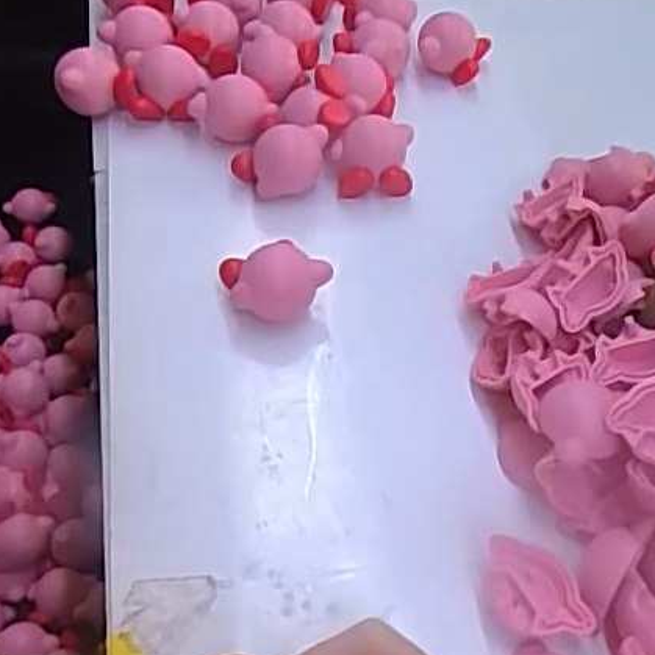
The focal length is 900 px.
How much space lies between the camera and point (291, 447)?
0.314 m

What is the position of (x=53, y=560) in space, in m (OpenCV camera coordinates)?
(-0.158, 0.135, 0.531)

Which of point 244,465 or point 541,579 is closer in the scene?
point 541,579

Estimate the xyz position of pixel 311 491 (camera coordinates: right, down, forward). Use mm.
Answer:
(-5, 55, 305)

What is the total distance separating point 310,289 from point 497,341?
7.3 cm

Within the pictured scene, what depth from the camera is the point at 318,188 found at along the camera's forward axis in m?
0.389

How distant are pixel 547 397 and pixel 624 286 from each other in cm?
6.0

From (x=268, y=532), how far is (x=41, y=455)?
32.5 centimetres

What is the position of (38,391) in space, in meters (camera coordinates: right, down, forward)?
(-0.190, 0.042, 0.604)

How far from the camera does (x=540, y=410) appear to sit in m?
0.294

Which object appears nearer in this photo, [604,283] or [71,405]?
[604,283]

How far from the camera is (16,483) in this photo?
534mm

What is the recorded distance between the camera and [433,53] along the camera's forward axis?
0.433m

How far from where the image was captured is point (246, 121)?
412mm

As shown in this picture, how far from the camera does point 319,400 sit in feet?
1.072

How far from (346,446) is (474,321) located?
74 millimetres

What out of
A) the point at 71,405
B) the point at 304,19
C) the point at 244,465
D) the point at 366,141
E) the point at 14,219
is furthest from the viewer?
the point at 14,219

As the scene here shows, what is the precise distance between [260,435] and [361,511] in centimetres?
4.5

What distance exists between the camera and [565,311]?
0.326 m

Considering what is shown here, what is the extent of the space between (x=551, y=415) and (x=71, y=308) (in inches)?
17.77

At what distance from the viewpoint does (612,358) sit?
0.312m

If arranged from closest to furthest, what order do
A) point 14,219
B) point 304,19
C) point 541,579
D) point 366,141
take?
point 541,579, point 366,141, point 304,19, point 14,219

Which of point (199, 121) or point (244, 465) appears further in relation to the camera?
point (199, 121)
